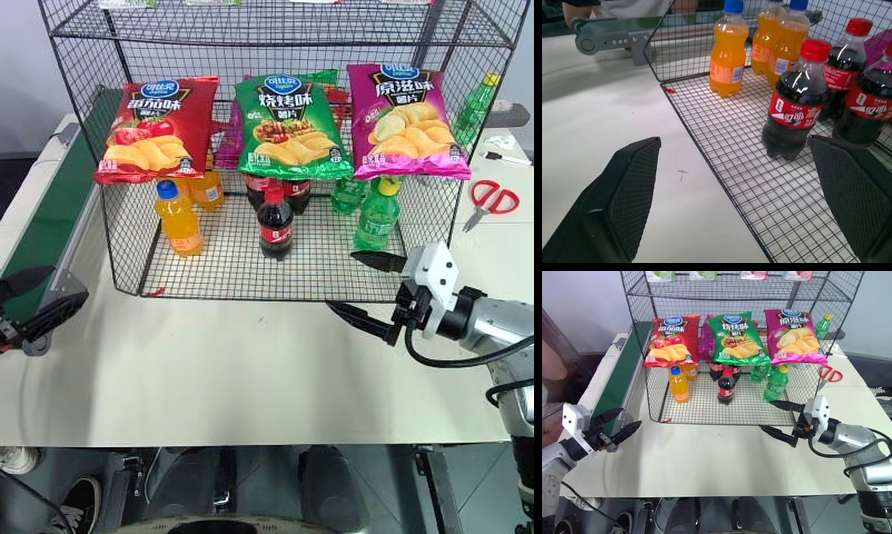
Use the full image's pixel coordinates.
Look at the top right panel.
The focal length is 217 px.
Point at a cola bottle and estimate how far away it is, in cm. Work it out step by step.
Location: (796, 106)
Edge pixels: (781, 156), (817, 39)
Apparent size = sqrt((817 - 781)^2 + (156 - 39)^2) = 122 px
Physical size ≈ 14.6 cm
Depth = focal length * physical size / apparent size = 217 * 14.6 / 122 = 26.0 cm
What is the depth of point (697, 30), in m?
0.511
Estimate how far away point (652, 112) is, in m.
0.360
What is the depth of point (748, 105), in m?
0.392
